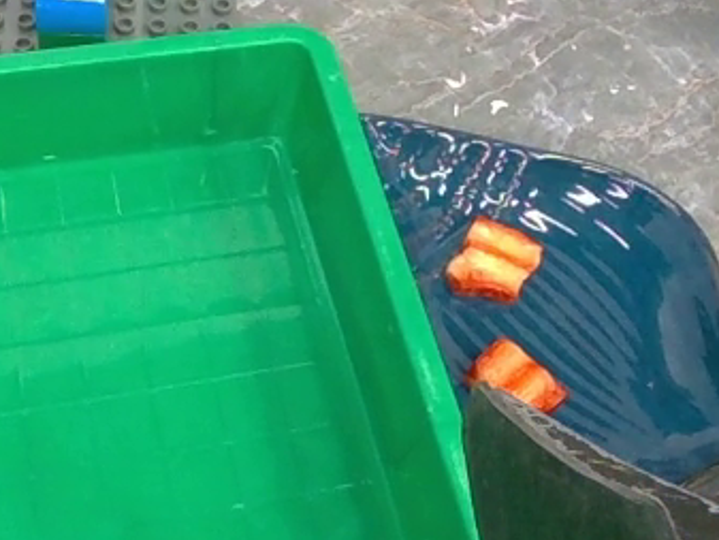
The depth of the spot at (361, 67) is 47.5 centimetres.
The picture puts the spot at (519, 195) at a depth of 42.2 centimetres.
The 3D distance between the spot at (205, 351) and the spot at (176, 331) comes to 1.5 centimetres.
